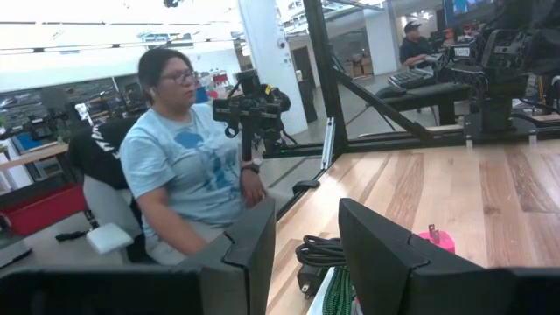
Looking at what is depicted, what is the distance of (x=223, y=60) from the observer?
16.149 ft

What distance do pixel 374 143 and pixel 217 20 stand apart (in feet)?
15.949

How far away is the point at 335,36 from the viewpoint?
4482mm

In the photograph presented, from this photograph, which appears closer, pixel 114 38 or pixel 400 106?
pixel 400 106

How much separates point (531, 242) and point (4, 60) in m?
5.391

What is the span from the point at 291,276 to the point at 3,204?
3.123 metres

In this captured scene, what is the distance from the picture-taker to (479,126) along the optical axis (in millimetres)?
651

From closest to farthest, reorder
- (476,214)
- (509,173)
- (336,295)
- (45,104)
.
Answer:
(336,295)
(476,214)
(509,173)
(45,104)

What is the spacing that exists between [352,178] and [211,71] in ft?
15.446

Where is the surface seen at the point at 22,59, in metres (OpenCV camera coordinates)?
(-3.516, -1.374, 3.816)

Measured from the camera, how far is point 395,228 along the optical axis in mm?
77

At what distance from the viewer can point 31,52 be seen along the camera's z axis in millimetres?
3871

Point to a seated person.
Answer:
[179,166]

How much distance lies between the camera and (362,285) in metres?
0.083

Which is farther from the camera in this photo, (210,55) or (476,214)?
(210,55)

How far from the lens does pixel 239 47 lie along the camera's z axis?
5008 mm

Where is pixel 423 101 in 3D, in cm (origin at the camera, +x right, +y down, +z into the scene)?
(52.6, -21.9, 104.2)

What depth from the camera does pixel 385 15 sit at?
4169 mm
